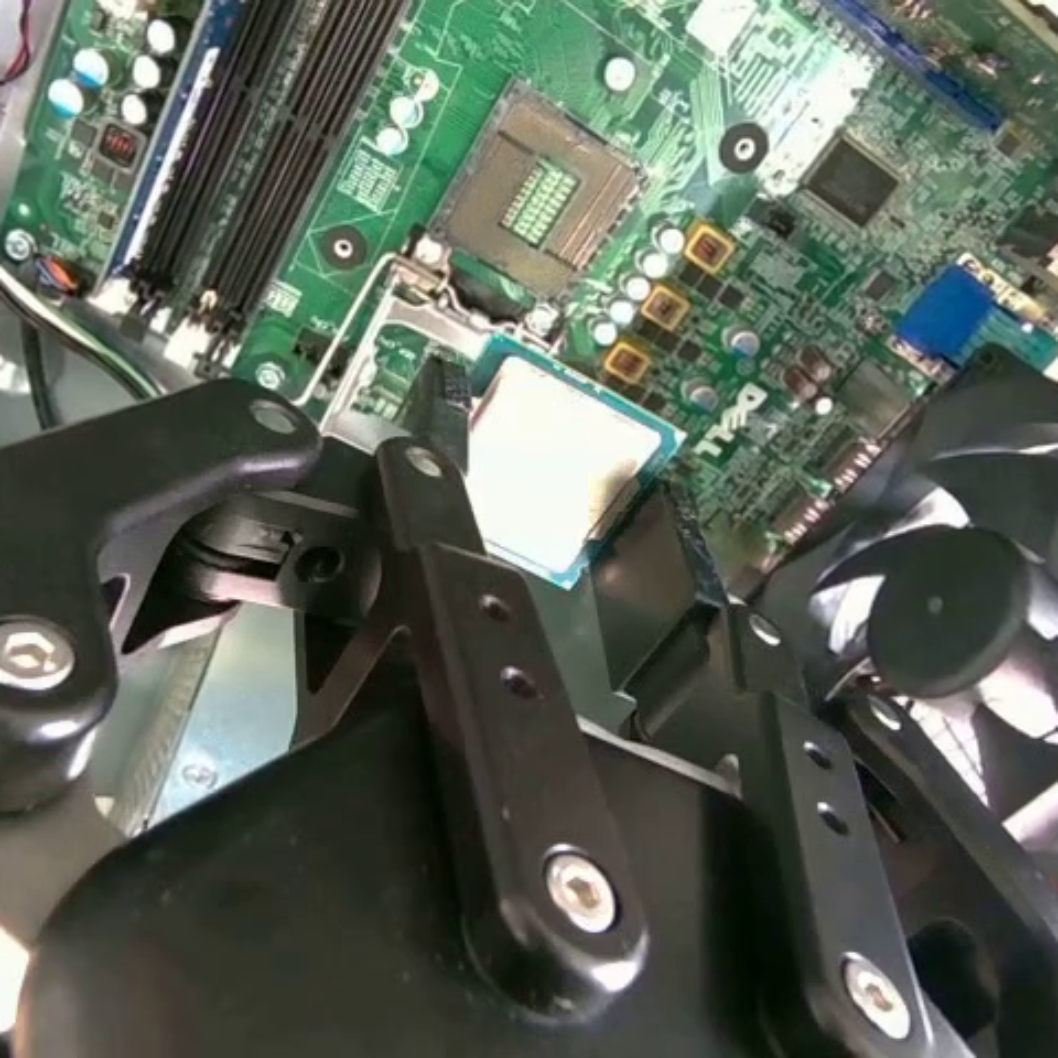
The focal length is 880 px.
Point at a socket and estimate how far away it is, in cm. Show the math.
Position in the image: (538, 199)
Edges: (497, 270), (582, 126)
Apparent size = sqrt((582 - 497)**2 + (270 - 126)**2) = 167 px
Physical size ~ 4.1 cm
Distance from the camera = focal length * physical size / apparent size = 880 * 4.1 / 167 = 21.6 cm
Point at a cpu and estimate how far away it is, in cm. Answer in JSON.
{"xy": [552, 461], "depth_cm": 15.2}
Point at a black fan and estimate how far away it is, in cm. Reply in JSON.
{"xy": [970, 605], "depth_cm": 16.7}
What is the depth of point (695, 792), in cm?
8.9
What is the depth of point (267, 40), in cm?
20.1
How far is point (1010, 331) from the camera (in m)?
0.22
